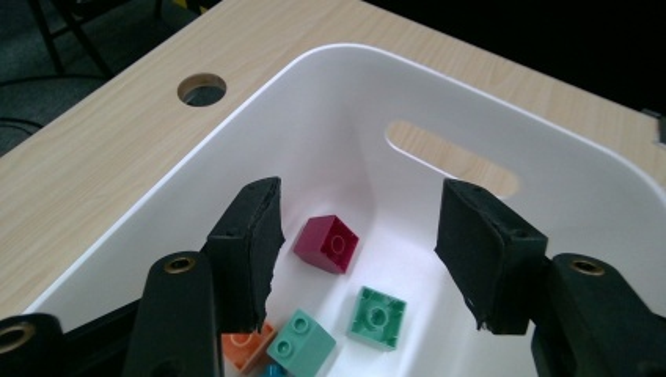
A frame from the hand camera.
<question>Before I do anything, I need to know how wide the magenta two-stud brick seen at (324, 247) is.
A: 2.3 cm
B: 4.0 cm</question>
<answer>B</answer>
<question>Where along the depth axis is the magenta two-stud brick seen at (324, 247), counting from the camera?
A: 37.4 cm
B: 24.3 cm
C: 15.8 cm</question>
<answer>B</answer>
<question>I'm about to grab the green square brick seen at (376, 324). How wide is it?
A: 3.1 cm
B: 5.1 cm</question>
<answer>A</answer>
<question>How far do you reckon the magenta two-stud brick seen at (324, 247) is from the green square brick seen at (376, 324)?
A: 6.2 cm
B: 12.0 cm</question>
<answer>A</answer>
